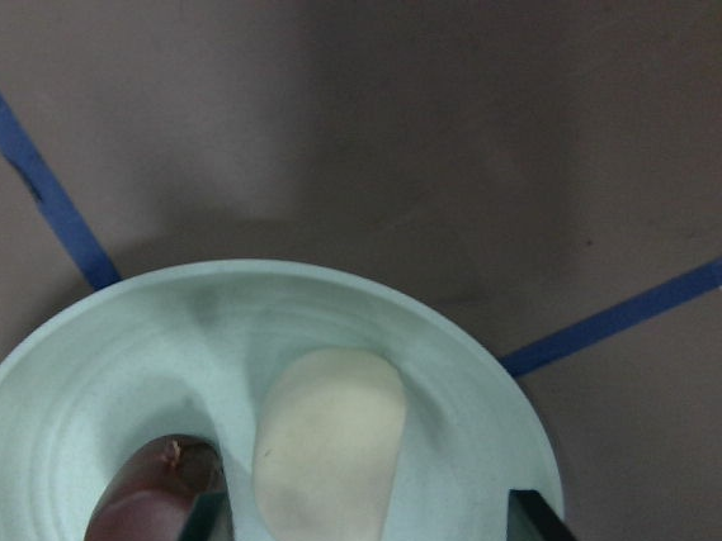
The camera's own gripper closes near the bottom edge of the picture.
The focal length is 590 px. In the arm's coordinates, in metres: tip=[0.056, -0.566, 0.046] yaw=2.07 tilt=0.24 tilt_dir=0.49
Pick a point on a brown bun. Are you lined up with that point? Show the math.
Brown bun: at (145, 526)
Where the gripper would land: (362, 498)
Gap right in the image ≈ -0.063 m
Gap up in the image ≈ -0.010 m
Image right, in the arm's axes = (cos(yaw), sin(yaw)) = (cos(2.07), sin(2.07)) = (-0.479, 0.878)
Image up, in the arm's axes = (-sin(yaw), cos(yaw)) = (-0.878, -0.479)
Move = gap right × image right + gap up × image up = -0.063 × (-0.479, 0.878) + (-0.010) × (-0.878, -0.479) = (0.039, -0.051) m
Goal = tip + move = (0.056, -0.566) + (0.039, -0.051) = (0.095, -0.617) m
Distance to move = √(0.039² + (-0.051)²) = 0.064 m
Lined up (within 0.02 m)? 0.064 ≥ 0.02, so no
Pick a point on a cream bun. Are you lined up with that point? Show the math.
Cream bun: at (329, 470)
Where the gripper would land: (362, 498)
Gap right in the image ≈ -0.009 m
Gap up in the image ≈ 0.008 m
Image right, in the arm's axes = (cos(yaw), sin(yaw)) = (cos(2.07), sin(2.07)) = (-0.479, 0.878)
Image up, in the arm's axes = (-sin(yaw), cos(yaw)) = (-0.878, -0.479)
Move = gap right × image right + gap up × image up = -0.009 × (-0.479, 0.878) + 0.008 × (-0.878, -0.479) = (-0.003, -0.012) m
Goal = tip + move = (0.056, -0.566) + (-0.003, -0.012) = (0.053, -0.578) m
Distance to move = √((-0.003)² + (-0.012)²) = 0.012 m
Lined up (within 0.02 m)? 0.012 < 0.02, so yes
